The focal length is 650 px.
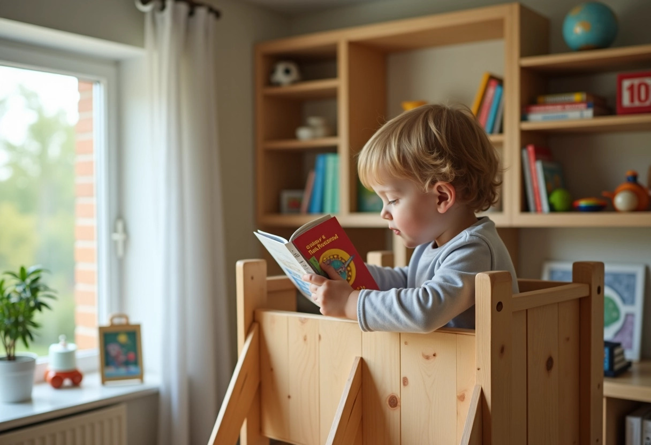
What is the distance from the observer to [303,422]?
50.8 inches

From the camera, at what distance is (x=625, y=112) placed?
228 centimetres

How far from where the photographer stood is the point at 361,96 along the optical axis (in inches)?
113

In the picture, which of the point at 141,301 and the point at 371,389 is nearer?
the point at 371,389

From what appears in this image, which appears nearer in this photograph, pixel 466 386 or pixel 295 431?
pixel 466 386

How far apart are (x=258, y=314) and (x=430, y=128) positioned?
0.53 meters

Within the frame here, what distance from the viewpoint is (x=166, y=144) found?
8.09 ft

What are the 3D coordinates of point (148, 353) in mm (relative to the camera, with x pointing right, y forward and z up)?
(-714, 2629, -527)

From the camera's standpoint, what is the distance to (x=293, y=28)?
3.31m

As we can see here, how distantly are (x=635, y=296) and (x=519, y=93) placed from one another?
0.89 m

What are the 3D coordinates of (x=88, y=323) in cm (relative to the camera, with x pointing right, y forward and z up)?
(-96, 264, -41)

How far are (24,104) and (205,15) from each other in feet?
2.51

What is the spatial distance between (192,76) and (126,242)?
73 centimetres

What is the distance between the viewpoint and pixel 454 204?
1.29 metres

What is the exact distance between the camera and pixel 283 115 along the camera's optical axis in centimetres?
318

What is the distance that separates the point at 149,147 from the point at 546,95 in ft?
5.30

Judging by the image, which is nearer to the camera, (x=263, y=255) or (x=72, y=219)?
(x=72, y=219)

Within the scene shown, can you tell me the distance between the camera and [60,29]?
227cm

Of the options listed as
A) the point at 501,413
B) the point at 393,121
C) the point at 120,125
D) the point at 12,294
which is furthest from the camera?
the point at 120,125

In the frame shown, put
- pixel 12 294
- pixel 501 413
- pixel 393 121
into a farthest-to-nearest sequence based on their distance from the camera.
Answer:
1. pixel 12 294
2. pixel 393 121
3. pixel 501 413

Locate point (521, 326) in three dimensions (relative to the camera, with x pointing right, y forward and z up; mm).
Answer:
(337, 1122, -179)

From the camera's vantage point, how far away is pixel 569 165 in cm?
263

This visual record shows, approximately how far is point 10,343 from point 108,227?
67 cm
